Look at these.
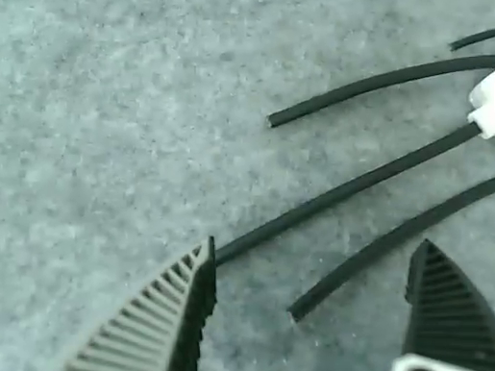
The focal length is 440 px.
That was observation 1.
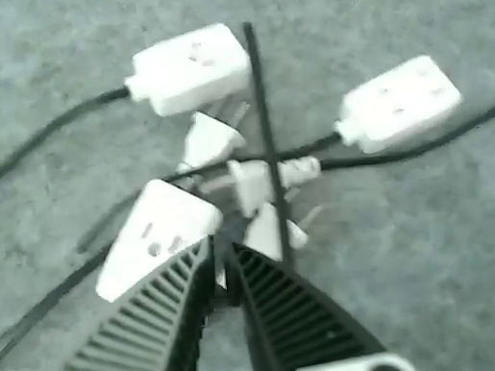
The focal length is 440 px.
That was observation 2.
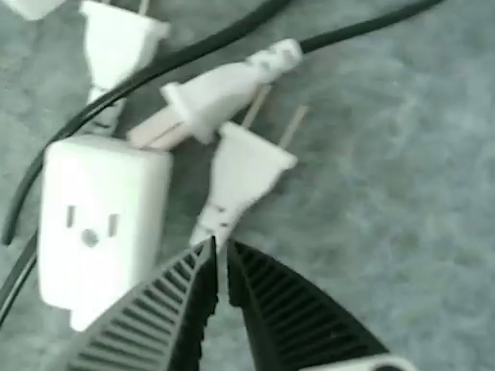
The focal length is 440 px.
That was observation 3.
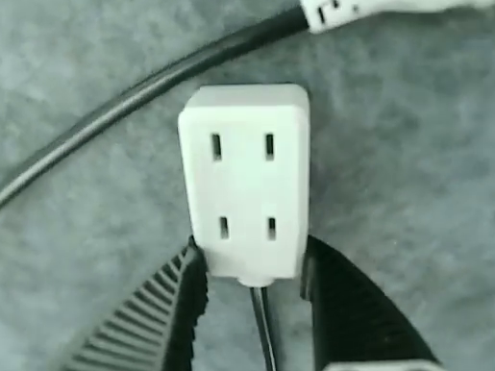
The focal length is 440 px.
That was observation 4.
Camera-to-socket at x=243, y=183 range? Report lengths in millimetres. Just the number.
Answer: 103
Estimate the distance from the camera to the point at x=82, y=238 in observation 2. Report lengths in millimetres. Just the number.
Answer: 152
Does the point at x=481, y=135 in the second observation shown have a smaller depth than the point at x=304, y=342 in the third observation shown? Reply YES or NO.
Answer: NO
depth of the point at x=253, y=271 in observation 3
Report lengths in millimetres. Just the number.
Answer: 110
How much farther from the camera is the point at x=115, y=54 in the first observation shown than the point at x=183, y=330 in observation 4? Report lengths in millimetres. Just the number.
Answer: 57
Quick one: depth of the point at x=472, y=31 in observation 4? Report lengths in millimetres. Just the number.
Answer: 97
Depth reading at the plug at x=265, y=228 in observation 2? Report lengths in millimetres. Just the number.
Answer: 150
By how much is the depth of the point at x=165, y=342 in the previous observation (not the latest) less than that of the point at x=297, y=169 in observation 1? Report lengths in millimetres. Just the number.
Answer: 67
